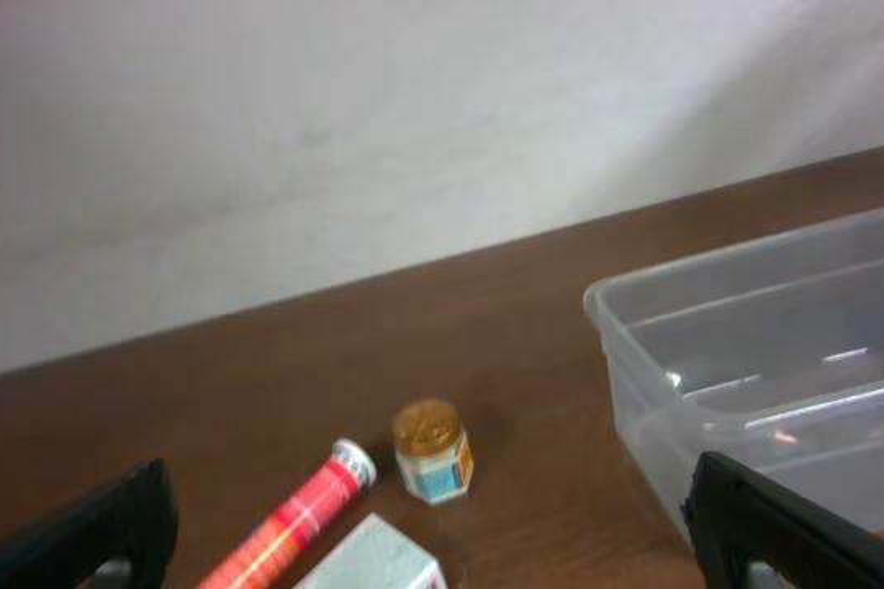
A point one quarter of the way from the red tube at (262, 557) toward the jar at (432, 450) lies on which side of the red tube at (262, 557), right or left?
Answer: right
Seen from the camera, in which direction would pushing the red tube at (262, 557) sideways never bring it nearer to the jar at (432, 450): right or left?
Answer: left
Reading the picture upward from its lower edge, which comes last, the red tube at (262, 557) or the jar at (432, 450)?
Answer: the jar
